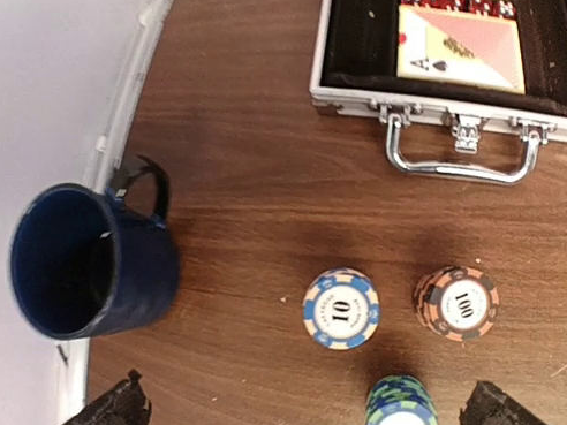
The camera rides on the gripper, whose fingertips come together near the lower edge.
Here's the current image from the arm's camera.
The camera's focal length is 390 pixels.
end effector lateral offset to the dark blue mug:
6 inches to the left
axial distance tip to the dark blue mug:
6 inches
